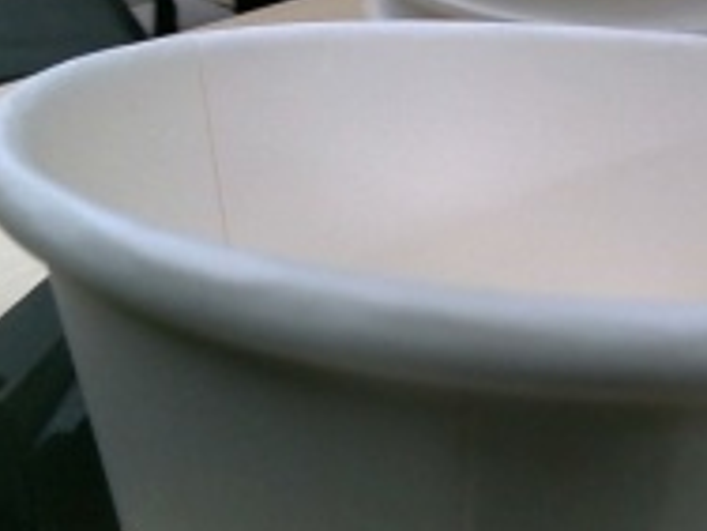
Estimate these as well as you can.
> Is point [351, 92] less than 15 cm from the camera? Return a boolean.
True
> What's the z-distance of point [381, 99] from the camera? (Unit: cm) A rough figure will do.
The depth is 10 cm.
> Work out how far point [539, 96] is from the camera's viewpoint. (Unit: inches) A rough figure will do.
It's 4 in away.
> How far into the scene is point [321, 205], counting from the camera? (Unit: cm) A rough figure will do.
The depth is 10 cm.
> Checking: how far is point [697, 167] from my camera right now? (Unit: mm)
Estimated at 97 mm.
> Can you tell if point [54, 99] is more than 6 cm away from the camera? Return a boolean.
True
